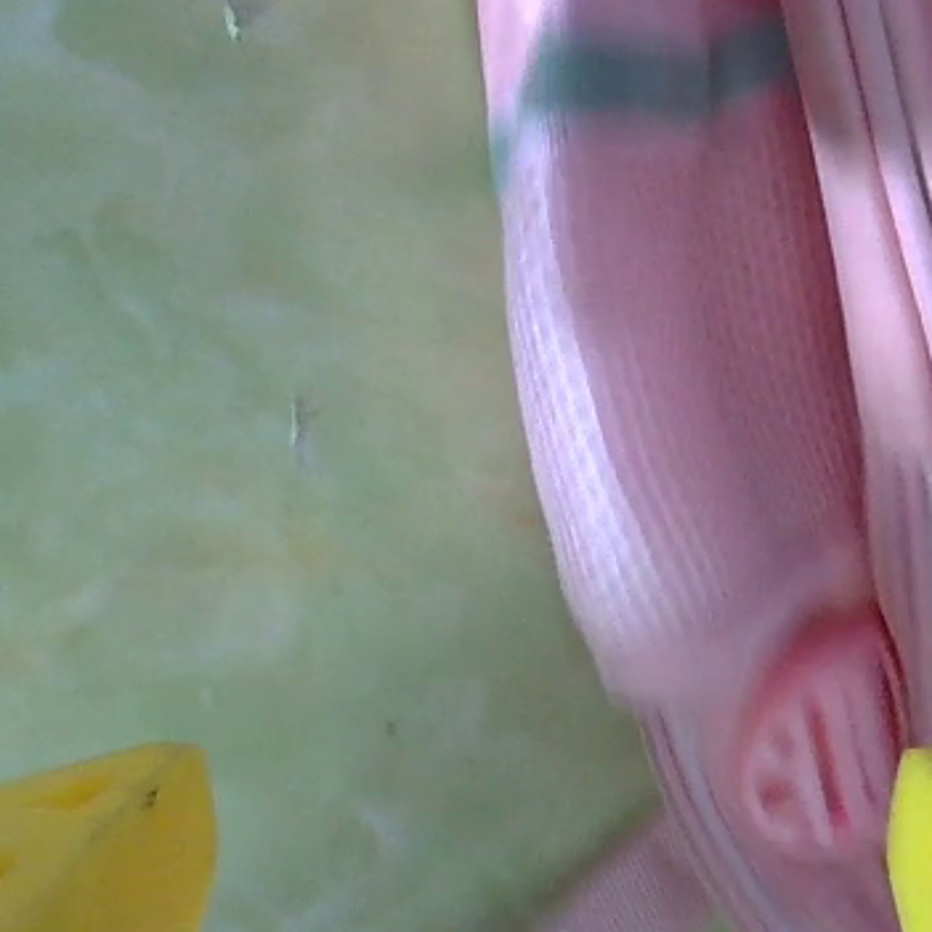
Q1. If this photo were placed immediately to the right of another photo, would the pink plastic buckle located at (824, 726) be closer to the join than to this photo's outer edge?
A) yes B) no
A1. B) no

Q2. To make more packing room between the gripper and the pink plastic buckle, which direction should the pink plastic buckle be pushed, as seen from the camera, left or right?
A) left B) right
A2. B) right

